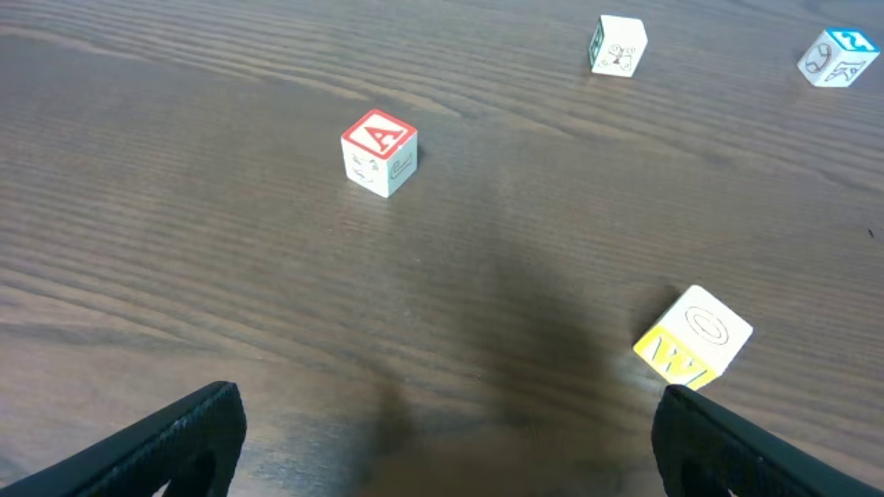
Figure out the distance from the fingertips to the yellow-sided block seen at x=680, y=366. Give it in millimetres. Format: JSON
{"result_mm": 139}

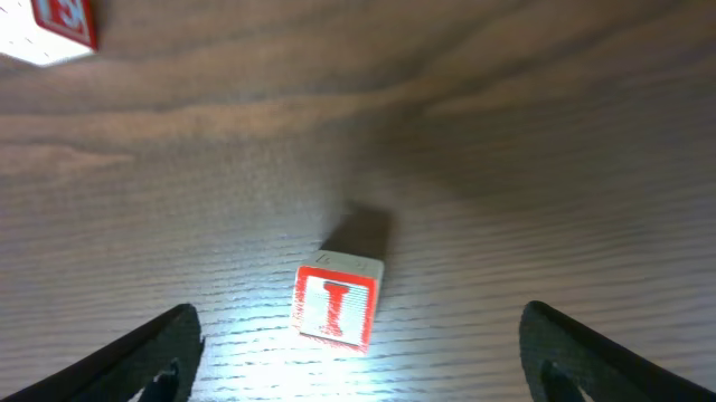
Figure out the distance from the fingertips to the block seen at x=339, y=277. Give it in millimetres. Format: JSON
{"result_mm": 37}

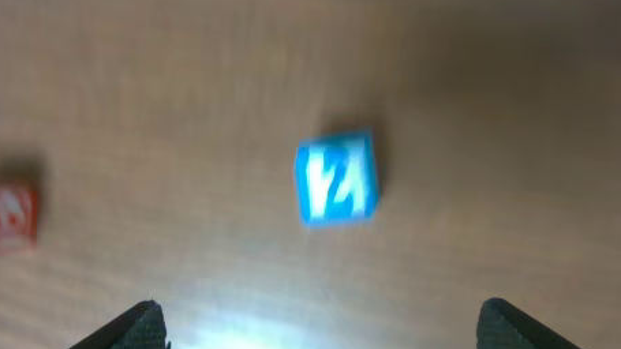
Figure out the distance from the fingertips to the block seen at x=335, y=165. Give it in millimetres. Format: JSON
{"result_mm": 86}

